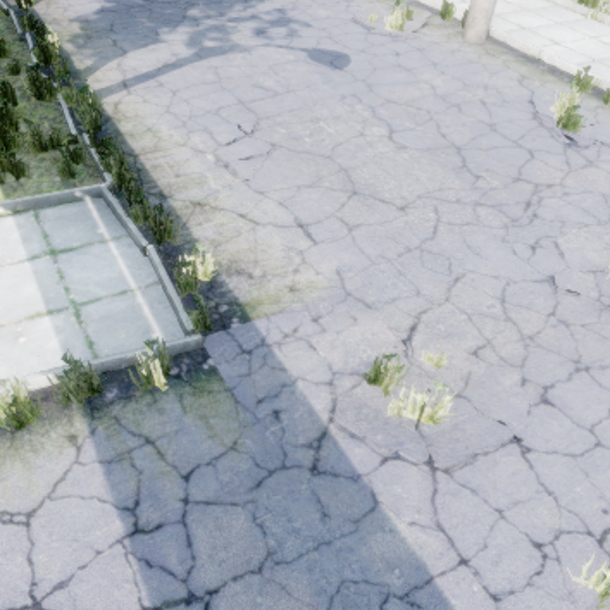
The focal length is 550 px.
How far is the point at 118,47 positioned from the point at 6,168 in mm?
4783

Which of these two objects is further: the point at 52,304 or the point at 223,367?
the point at 52,304

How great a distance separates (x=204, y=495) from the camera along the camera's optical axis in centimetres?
414

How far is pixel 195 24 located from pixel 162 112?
4212 mm

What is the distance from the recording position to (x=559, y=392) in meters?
5.25

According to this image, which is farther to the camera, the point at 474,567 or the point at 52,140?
the point at 52,140

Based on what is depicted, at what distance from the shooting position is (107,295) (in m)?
5.90

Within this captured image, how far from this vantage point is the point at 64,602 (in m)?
3.44

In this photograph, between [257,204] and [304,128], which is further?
[304,128]

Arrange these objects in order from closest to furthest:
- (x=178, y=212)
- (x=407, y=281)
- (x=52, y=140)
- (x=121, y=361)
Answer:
(x=121, y=361)
(x=407, y=281)
(x=178, y=212)
(x=52, y=140)

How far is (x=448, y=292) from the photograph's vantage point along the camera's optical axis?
20.7 feet

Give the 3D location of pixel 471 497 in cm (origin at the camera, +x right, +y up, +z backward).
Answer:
(134, -156, -430)

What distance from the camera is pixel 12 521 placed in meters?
3.86

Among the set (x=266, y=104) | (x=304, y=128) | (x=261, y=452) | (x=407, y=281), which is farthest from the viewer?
(x=266, y=104)

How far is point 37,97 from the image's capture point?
30.6 feet

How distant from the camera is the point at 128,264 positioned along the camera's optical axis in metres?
6.32

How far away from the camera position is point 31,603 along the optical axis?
341 centimetres

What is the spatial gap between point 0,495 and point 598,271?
21.9 ft

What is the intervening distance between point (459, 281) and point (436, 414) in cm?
215

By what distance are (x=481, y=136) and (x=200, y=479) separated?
7323 millimetres

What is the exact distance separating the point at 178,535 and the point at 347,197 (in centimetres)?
513

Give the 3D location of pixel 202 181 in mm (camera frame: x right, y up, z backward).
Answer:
(-1403, 1591, -7782)

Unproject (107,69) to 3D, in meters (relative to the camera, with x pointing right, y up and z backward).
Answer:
(-3.54, 4.06, -10.51)
